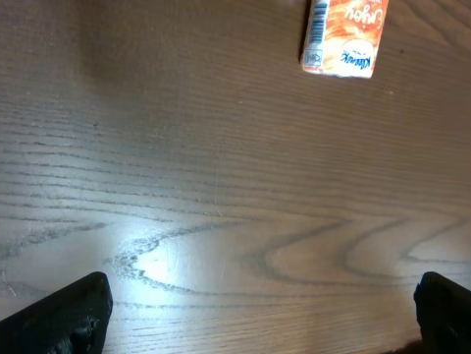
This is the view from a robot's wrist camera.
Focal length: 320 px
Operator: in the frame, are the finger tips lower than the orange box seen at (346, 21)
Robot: yes
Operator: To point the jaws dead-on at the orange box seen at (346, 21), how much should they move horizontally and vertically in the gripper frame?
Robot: right 6.1 cm; up 7.3 cm
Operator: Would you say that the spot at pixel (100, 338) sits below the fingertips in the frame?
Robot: yes
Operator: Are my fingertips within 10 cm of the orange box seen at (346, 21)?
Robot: no
